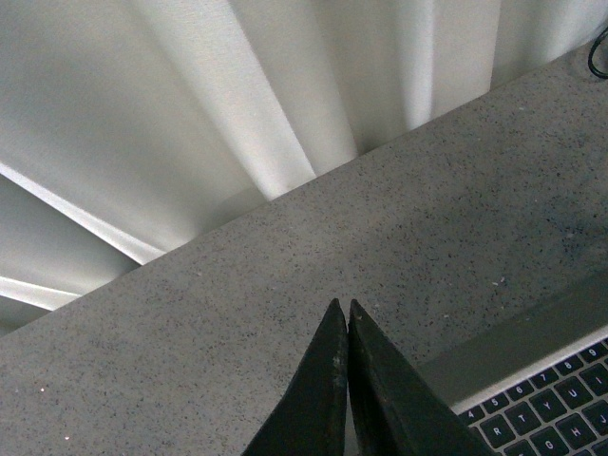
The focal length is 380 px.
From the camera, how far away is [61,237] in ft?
1.202

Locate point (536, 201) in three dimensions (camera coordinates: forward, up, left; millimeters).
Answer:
(331, 28, -205)

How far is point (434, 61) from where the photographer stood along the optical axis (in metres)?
0.331

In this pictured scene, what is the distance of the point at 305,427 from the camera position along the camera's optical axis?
60 mm

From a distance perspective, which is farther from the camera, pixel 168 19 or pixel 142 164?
pixel 142 164

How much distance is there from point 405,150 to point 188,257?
0.260 m

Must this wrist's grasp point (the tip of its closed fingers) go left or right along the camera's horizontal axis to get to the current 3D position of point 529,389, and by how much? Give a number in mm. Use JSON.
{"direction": "right", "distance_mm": 147}

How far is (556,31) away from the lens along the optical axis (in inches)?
14.52

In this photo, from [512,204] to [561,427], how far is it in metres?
0.179

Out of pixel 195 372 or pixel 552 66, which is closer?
pixel 195 372

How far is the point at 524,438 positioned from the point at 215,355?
249 mm

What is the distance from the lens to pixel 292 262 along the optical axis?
374mm

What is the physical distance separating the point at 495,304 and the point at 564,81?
0.843ft

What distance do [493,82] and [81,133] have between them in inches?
15.62

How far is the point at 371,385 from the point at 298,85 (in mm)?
278

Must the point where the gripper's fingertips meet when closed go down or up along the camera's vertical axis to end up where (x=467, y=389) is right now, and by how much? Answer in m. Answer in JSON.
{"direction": "down", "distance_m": 0.090}

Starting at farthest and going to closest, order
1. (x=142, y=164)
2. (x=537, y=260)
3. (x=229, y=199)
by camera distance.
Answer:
(x=229, y=199) > (x=142, y=164) > (x=537, y=260)

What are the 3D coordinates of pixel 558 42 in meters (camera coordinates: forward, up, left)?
(0.380, 0.194, -0.258)

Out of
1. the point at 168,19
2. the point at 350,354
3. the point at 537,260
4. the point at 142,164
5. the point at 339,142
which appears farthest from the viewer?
the point at 339,142

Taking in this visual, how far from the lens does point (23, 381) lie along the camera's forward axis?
39.6 centimetres

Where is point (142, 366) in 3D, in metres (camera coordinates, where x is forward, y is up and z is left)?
(0.365, -0.128, 0.156)

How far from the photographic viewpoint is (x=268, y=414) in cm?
30.9

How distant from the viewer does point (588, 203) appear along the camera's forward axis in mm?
317

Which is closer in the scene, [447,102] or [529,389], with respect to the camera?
[529,389]

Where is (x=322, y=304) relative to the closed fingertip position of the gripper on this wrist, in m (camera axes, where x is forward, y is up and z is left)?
(0.241, -0.042, -0.008)

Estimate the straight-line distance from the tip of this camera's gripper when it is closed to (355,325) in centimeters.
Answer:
1.6

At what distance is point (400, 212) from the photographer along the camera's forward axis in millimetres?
365
